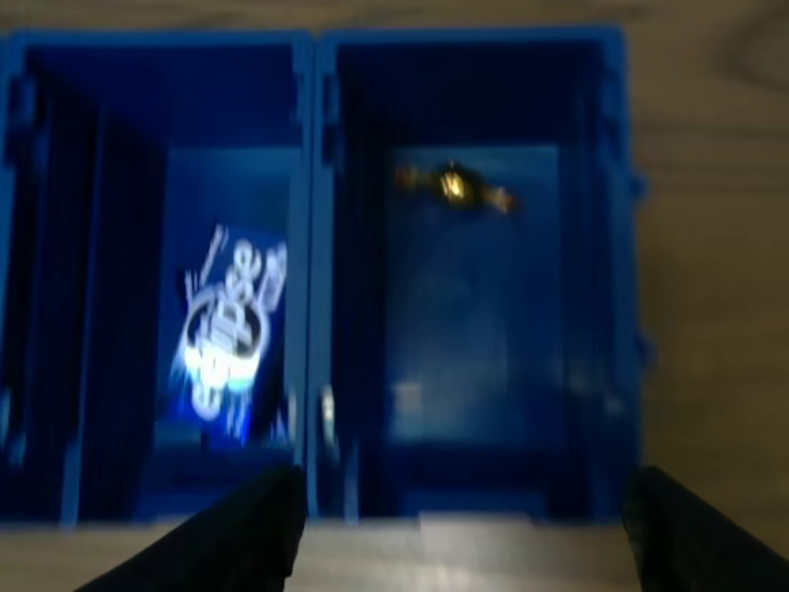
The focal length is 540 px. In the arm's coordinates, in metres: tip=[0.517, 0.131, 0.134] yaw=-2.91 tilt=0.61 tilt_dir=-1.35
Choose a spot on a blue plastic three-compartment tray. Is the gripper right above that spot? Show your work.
Blue plastic three-compartment tray: at (452, 375)
Where the gripper would land: (470, 406)
Offset right in the picture ≈ -0.008 m
Offset up in the picture ≈ 0.013 m
Picture right, in the arm's axes = (cos(yaw), sin(yaw)) = (cos(-2.91), sin(-2.91)) = (-0.973, -0.230)
Picture up, in the arm's axes = (-sin(yaw), cos(yaw)) = (0.230, -0.973)
Move = offset right × picture right + offset up × picture up = -0.008 × (-0.973, -0.230) + 0.013 × (0.230, -0.973) = (0.011, -0.011) m
Goal = tip + move = (0.517, 0.131) + (0.011, -0.011) = (0.528, 0.120) m
Distance to move = √(0.011² + (-0.011)²) = 0.016 m
Lined up (within 0.02 m)? 0.016 < 0.02, so yes
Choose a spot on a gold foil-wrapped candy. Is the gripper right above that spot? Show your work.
Gold foil-wrapped candy: at (452, 183)
Where the gripper would land: (470, 406)
Offset right in the picture ≈ -0.011 m
Offset up in the picture ≈ 0.101 m
Picture right, in the arm's axes = (cos(yaw), sin(yaw)) = (cos(-2.91), sin(-2.91)) = (-0.973, -0.230)
Picture up, in the arm's axes = (-sin(yaw), cos(yaw)) = (0.230, -0.973)
Move = offset right × picture right + offset up × picture up = -0.011 × (-0.973, -0.230) + 0.101 × (0.230, -0.973) = (0.034, -0.096) m
Goal = tip + move = (0.517, 0.131) + (0.034, -0.096) = (0.551, 0.035) m
Distance to move = √(0.034² + (-0.096)²) = 0.102 m
Lined up (within 0.02 m)? 0.102 ≥ 0.02, so no
